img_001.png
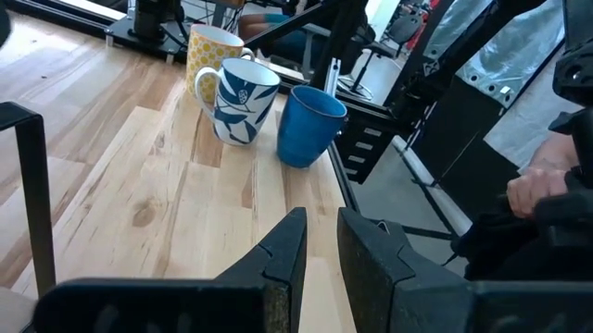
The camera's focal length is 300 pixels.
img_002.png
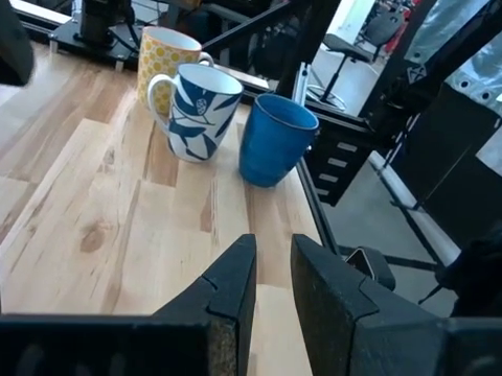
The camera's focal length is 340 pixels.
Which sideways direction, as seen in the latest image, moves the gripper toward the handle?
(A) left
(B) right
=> (A)
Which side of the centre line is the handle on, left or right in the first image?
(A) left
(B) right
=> (A)
